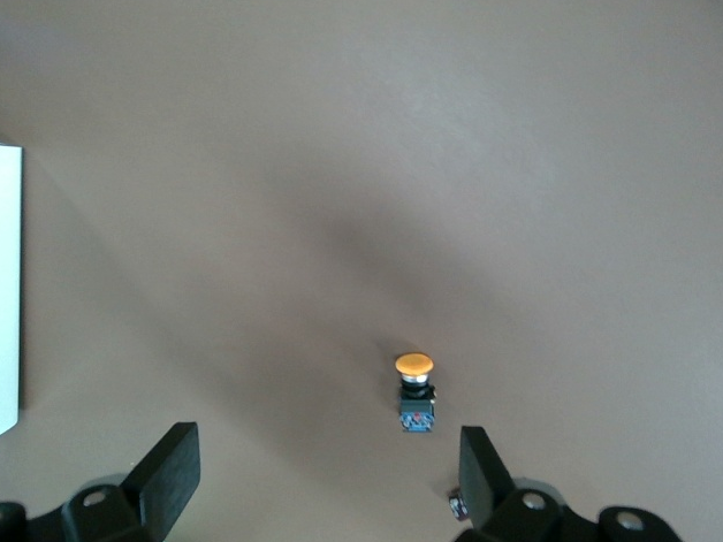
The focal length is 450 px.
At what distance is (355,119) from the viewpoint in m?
0.439

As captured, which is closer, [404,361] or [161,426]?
[404,361]

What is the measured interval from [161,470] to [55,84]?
50.7 centimetres

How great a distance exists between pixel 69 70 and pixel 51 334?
1.008 feet

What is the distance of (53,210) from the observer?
1.651 feet

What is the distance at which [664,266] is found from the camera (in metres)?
0.433

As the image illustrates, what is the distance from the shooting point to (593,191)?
0.426m

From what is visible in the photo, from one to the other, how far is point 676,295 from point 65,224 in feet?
2.164

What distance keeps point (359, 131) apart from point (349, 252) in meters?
0.123

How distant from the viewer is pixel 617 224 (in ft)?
1.410

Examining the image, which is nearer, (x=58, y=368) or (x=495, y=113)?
(x=495, y=113)

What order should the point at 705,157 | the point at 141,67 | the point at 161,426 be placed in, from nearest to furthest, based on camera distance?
the point at 705,157
the point at 141,67
the point at 161,426

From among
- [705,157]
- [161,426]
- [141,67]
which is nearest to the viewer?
[705,157]

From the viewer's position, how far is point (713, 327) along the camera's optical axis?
440mm

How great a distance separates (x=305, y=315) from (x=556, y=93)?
1.096 ft

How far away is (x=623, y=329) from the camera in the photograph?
45.2cm

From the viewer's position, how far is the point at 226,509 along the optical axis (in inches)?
22.44

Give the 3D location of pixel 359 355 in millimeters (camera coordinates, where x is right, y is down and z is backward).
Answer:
(-2, 94, -496)

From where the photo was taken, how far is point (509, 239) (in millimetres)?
447

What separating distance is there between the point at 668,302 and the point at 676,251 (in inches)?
2.03

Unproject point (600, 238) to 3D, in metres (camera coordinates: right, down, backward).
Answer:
(0.235, -0.032, -0.435)

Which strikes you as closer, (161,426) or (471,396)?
(471,396)

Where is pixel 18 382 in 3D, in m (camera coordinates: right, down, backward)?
(-0.437, 0.143, -0.564)
